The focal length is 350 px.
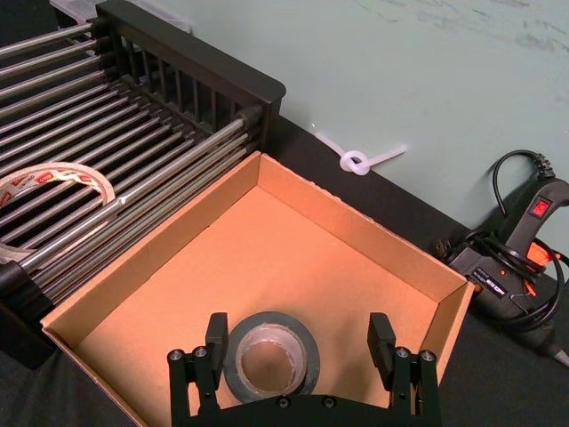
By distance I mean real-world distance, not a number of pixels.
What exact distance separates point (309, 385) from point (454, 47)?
0.835 feet

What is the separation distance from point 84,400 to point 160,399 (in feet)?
0.142

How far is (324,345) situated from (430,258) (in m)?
0.101

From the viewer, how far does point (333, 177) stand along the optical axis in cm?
35.4

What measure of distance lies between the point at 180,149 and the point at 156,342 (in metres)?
0.181

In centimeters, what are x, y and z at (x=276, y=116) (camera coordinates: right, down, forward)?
(-0.9, -8.5, 29.0)

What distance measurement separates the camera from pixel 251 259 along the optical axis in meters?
0.283

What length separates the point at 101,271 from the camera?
217 mm

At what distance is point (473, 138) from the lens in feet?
0.926

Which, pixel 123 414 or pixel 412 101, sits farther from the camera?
pixel 412 101

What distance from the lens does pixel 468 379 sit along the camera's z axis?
0.247m

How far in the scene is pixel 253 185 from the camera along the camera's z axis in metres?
0.327

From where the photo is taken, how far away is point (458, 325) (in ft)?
0.738

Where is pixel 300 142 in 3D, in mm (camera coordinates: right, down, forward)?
(15, -82, 380)

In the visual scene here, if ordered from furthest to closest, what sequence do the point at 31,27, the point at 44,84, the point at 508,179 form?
the point at 31,27
the point at 44,84
the point at 508,179

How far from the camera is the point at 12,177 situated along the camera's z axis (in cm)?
26.6

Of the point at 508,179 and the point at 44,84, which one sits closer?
the point at 508,179
